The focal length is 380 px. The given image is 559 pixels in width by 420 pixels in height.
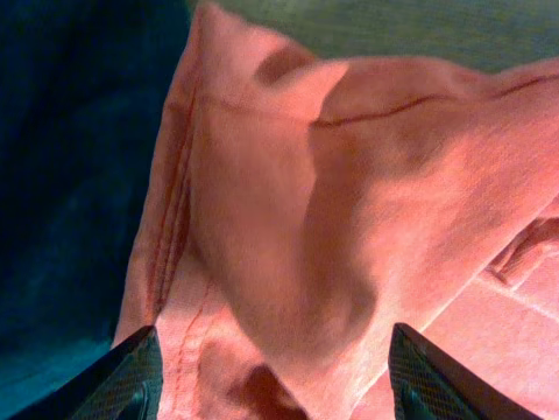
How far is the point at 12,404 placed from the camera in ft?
0.319

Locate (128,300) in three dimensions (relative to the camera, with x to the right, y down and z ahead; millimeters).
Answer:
(-41, 25, 103)

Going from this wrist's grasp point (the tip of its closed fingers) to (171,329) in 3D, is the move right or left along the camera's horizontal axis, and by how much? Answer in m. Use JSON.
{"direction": "left", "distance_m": 0.029}

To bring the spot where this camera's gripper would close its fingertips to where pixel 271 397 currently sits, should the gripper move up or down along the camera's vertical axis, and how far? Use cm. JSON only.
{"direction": "down", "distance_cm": 2.3}

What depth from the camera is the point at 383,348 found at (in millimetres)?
109

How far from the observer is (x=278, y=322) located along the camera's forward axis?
0.330ft

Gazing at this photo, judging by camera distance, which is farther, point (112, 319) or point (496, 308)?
point (496, 308)

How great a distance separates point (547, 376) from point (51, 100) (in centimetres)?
21.0

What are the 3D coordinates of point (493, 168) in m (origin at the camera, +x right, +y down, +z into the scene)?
(0.057, -0.011, 0.100)

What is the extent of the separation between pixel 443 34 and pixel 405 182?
2.96 inches

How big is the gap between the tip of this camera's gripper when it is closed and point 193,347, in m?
0.027

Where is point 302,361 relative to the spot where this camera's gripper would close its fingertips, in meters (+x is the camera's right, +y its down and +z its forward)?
(0.007, 0.006, 0.005)

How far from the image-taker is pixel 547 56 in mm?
146

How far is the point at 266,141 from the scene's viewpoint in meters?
0.103

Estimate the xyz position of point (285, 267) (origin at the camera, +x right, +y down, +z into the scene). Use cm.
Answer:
(0.2, 1.6, 10.2)

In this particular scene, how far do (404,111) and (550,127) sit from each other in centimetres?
3.7

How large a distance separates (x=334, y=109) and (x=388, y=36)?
5.1cm

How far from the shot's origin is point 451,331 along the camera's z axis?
0.495 ft

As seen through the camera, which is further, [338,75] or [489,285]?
[489,285]

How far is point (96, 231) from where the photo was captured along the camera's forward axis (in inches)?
4.09

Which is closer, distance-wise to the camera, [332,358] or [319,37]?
[332,358]

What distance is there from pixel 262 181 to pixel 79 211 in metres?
0.050

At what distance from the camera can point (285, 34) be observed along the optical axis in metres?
0.132

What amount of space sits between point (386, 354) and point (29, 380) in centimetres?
9.7

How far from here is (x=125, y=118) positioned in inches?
4.24
